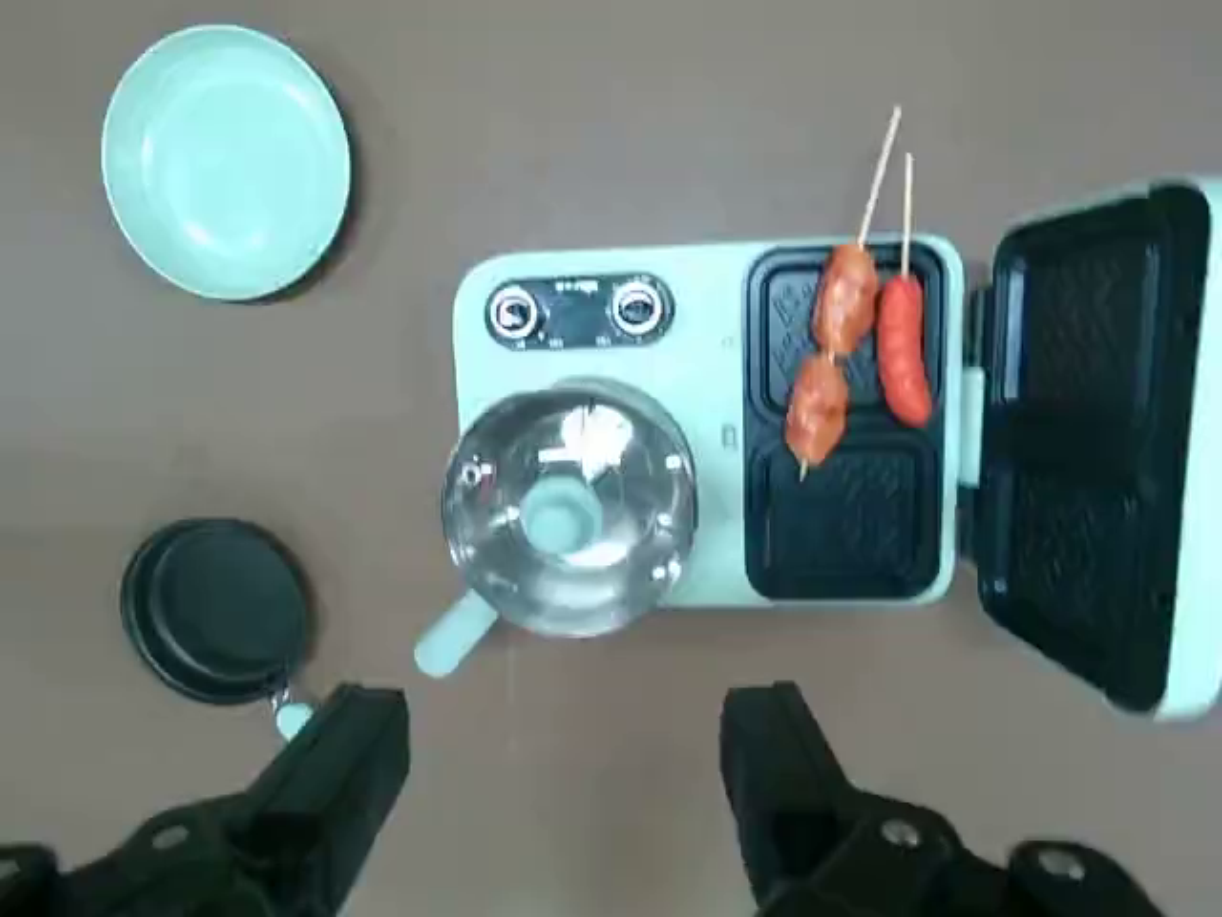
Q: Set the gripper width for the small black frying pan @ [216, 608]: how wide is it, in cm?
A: about 16.6 cm
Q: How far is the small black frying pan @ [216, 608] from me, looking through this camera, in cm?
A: about 62.7 cm
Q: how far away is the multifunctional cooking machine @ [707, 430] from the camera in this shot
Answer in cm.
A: about 52.3 cm
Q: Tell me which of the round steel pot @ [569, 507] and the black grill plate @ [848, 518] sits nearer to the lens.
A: the round steel pot
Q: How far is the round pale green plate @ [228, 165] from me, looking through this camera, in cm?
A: about 57.1 cm
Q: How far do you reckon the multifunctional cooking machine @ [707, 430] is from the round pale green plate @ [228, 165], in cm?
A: about 42.5 cm
